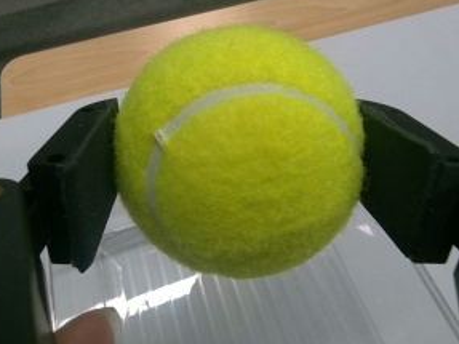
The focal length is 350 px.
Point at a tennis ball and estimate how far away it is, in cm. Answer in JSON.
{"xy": [239, 140], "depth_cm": 7.9}
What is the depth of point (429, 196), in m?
0.08
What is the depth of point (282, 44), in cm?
8.9
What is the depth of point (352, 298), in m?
0.21
